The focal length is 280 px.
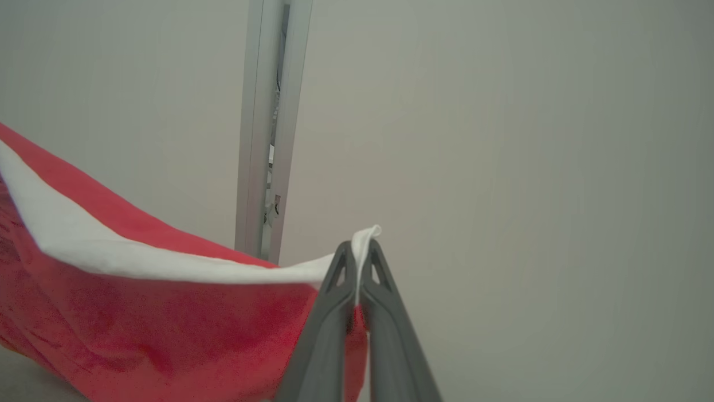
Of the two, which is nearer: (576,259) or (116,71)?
(576,259)

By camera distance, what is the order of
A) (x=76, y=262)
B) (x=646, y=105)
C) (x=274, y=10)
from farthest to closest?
(x=274, y=10) → (x=646, y=105) → (x=76, y=262)

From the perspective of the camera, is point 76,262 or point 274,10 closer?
point 76,262

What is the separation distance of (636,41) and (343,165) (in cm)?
29.1

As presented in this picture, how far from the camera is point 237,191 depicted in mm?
370

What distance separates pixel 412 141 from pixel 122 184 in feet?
1.407

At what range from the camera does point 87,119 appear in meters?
0.395

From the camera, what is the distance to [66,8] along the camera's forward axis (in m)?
0.356

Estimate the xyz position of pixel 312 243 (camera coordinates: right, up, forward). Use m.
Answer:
(-0.058, -0.054, 0.360)

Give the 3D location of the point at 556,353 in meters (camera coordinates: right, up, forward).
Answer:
(0.221, -0.169, 0.307)

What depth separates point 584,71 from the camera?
24.7cm

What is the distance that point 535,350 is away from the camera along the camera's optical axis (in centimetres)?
31.3

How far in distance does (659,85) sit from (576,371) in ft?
0.987

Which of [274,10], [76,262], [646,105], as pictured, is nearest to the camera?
[76,262]

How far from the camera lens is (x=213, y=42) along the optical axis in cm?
32.4

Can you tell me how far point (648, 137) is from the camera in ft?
0.798

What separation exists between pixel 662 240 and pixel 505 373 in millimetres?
214

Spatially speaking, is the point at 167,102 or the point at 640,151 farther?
the point at 167,102

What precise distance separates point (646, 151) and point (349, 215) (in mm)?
293

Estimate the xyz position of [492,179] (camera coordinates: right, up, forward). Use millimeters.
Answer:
(138, 22, 287)

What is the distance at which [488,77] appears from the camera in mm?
268

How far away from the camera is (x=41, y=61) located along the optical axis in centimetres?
38.8

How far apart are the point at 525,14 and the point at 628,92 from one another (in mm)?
115
